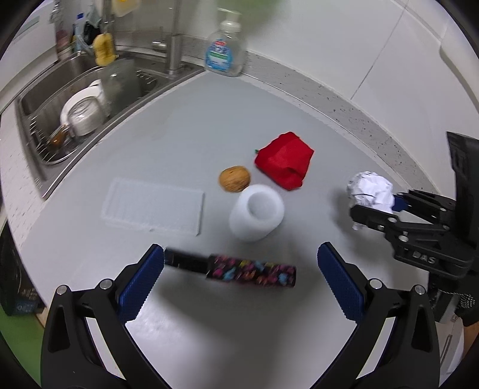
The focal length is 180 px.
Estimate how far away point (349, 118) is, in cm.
31.6
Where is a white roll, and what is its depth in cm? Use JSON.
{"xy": [258, 211], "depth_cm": 15.9}
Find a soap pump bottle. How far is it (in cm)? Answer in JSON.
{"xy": [225, 54], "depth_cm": 29.1}
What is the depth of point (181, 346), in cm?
12.0
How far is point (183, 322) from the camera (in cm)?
13.4
